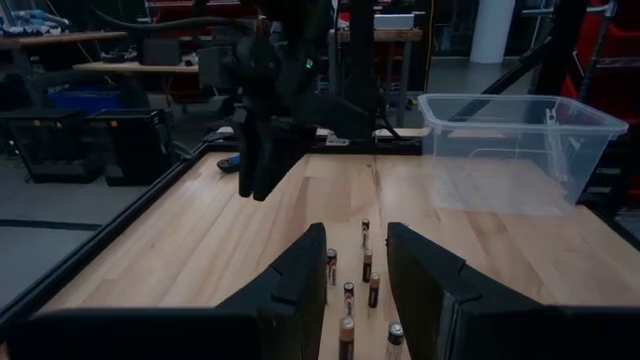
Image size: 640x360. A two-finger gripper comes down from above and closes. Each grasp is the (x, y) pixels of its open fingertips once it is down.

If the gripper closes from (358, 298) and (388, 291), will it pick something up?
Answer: Yes

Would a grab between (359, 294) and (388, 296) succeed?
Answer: Yes

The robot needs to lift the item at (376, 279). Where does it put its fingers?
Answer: [[359, 295], [387, 297]]

